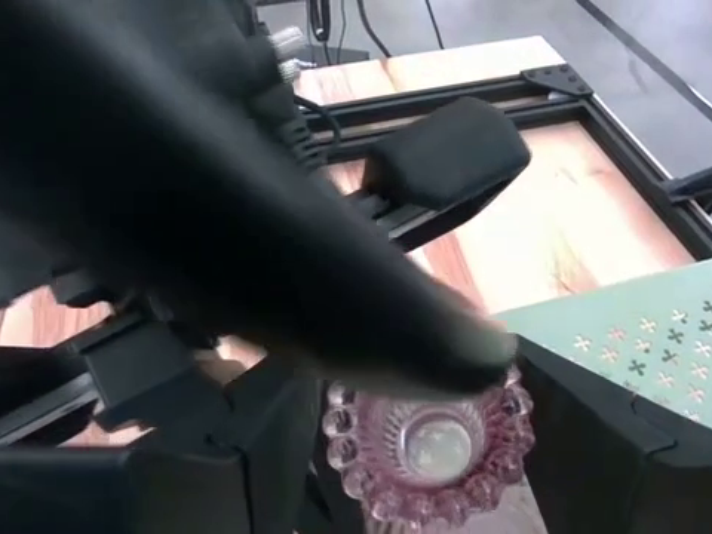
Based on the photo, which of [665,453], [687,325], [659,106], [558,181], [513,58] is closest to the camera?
[665,453]

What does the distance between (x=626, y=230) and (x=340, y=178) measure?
27.6 cm

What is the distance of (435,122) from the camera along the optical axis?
12.7cm

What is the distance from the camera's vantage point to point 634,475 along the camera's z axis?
0.190 ft

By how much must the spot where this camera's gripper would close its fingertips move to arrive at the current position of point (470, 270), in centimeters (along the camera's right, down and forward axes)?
(8.7, -1.6, 30.7)

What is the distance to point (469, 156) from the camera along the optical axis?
120 millimetres

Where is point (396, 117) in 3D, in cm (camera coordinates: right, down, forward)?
(4.5, -16.4, 53.2)

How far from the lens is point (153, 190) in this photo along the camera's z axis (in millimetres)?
65

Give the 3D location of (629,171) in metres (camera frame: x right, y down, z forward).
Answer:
(0.274, -0.096, 0.476)

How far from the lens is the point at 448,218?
126 millimetres

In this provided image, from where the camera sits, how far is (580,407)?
0.226ft

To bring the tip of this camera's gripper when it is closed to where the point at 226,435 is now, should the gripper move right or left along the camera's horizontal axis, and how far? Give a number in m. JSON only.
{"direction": "left", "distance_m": 0.030}

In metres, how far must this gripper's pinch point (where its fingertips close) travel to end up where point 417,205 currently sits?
0.037

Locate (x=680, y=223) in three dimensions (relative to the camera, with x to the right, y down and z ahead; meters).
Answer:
(0.294, -0.040, 0.428)

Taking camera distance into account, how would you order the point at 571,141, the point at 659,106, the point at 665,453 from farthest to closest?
1. the point at 659,106
2. the point at 571,141
3. the point at 665,453

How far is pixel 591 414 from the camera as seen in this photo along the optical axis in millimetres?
66

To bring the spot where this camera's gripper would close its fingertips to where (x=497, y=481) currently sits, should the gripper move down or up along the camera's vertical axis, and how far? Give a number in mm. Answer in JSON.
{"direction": "down", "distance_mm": 20}

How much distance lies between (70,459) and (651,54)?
2.831 metres

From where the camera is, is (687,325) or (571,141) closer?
(687,325)

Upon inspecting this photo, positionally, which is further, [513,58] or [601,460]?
[513,58]

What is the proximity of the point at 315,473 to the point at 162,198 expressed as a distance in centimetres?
8.5

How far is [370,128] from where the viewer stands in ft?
1.694

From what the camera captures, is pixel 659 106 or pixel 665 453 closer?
pixel 665 453

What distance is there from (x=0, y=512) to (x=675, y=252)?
495 mm

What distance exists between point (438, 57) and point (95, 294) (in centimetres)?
59.7

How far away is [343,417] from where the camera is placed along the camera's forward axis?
3.58 inches
